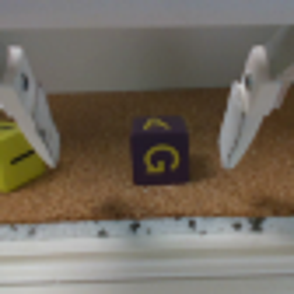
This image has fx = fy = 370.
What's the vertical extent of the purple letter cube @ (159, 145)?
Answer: ~3.6 cm.
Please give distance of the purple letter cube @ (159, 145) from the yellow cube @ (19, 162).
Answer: ~8.9 cm.
